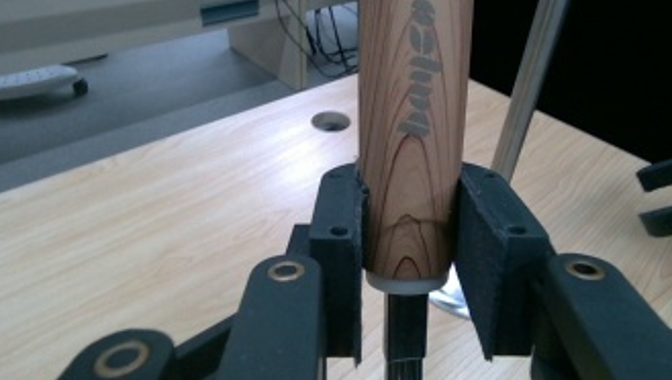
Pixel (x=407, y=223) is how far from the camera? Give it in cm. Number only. 9.4
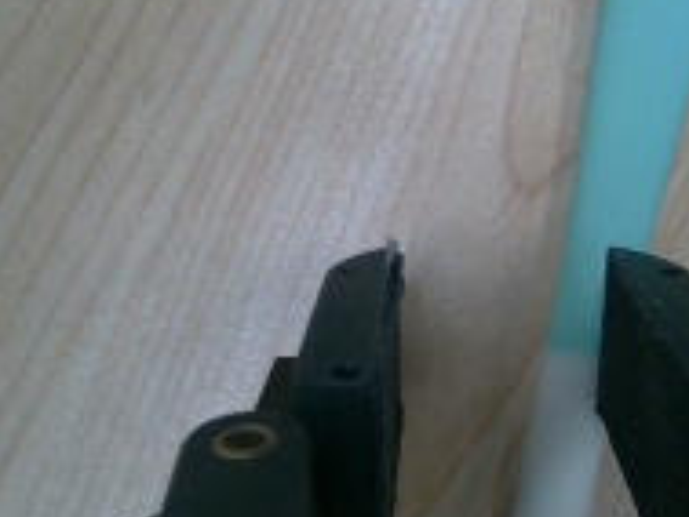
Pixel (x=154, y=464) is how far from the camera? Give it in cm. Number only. 12.0
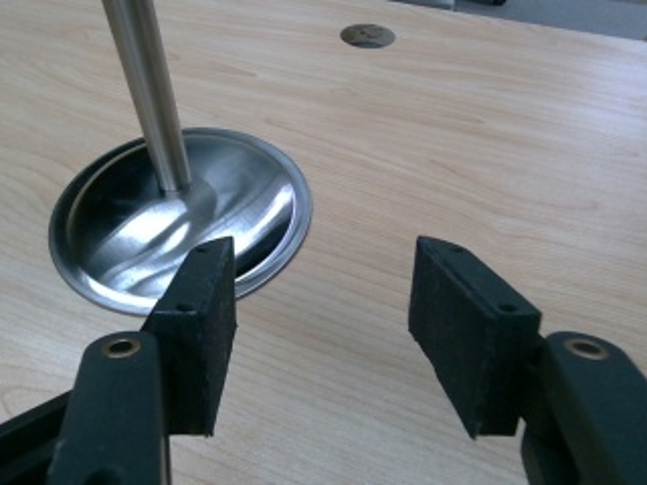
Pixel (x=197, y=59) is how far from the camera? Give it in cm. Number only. 36.1
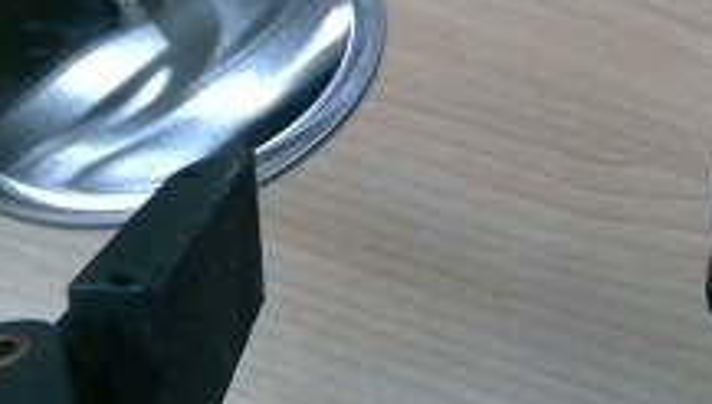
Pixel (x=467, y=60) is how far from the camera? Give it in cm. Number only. 22.1
